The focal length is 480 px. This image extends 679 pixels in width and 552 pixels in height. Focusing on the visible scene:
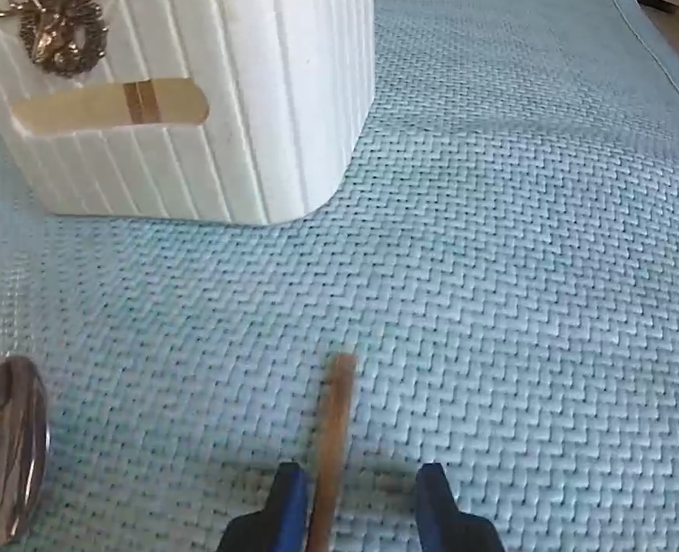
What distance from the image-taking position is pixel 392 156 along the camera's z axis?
0.686ft

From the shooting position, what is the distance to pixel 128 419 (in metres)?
0.137

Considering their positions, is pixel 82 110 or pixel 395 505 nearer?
pixel 395 505

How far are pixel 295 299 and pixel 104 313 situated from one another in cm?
7.4

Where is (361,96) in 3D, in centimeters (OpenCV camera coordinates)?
(0.9, -8.0, 20.0)

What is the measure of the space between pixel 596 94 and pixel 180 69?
242 millimetres

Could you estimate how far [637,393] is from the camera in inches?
5.11

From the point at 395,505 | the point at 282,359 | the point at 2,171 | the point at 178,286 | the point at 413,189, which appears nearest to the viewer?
the point at 395,505

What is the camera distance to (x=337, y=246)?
0.175 m

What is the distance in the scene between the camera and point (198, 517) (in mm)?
116

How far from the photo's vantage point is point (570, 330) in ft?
0.483

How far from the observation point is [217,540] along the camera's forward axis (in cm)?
11.2

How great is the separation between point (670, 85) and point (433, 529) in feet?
1.167

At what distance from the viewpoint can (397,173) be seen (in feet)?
0.662

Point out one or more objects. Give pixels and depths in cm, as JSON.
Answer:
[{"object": "single chopstick", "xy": [329, 426], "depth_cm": 13.1}, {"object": "cream utensil holder", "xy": [241, 71], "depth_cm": 12.9}, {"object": "steel spoon", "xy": [8, 435], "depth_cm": 11.5}]

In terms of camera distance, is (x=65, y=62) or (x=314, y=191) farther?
(x=314, y=191)

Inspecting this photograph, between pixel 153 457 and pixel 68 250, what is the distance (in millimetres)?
113

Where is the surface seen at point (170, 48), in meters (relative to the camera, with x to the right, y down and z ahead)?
(-0.050, -0.069, 0.124)
